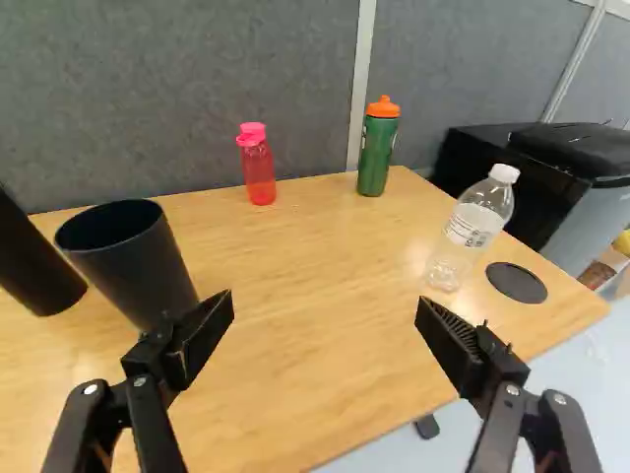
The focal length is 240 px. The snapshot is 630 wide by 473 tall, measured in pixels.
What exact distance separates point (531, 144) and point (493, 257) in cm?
39.0

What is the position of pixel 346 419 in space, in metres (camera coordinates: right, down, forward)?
(0.025, 0.185, 0.250)

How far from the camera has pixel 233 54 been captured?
0.49 metres

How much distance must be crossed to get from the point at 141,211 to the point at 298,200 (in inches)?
14.63

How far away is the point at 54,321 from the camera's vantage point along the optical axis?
12.93 inches

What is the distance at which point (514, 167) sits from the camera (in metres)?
0.61

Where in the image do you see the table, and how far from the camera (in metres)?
[321, 250], 0.451 metres

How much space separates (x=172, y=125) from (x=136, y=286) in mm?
474

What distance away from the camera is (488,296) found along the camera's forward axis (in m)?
0.37

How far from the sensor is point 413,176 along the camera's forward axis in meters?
0.72

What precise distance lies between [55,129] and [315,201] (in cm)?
56.2

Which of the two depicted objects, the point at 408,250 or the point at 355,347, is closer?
the point at 355,347

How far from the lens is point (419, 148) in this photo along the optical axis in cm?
80.1

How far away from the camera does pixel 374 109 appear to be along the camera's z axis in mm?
491

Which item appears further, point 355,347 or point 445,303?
point 445,303

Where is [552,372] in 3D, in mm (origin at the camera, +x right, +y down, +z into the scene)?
(848, 467, 841)

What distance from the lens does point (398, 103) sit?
682mm

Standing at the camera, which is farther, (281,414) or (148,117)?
(148,117)
